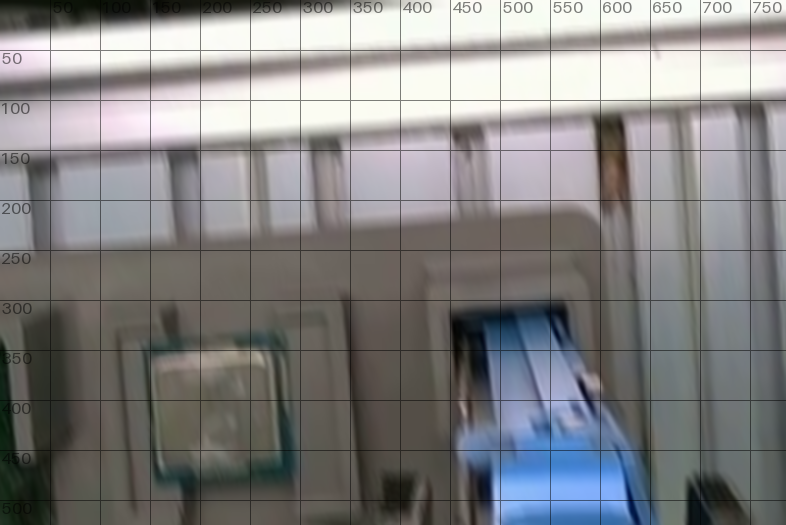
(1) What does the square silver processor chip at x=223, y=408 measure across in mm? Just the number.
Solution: 37
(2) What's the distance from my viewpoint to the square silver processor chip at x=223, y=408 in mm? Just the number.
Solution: 251
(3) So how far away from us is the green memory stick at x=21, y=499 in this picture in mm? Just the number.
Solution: 245
